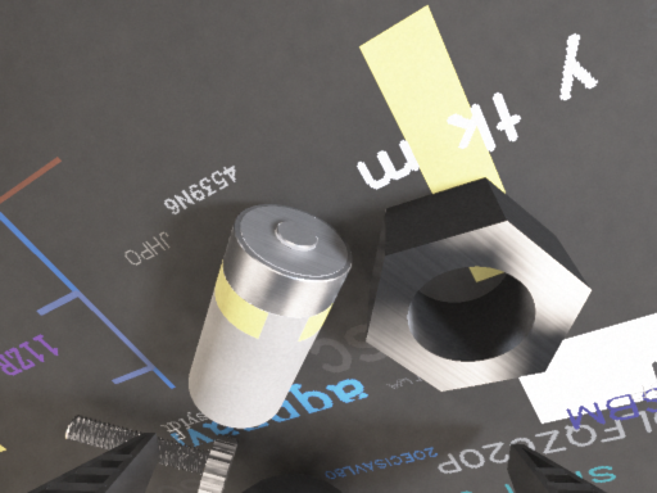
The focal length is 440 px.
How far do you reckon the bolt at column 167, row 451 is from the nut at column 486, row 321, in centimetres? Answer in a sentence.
They're about 11.0 cm apart.
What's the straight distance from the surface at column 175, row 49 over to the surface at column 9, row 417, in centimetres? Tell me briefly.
15.6 cm or so.
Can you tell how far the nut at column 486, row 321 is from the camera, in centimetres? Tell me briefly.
Roughly 10.1 cm from the viewpoint.
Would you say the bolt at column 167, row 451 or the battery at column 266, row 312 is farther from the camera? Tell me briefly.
The bolt, I'd say.
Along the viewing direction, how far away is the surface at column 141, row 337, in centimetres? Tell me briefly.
Roughly 13.1 cm.
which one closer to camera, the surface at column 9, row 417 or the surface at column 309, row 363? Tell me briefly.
Closer: the surface at column 309, row 363
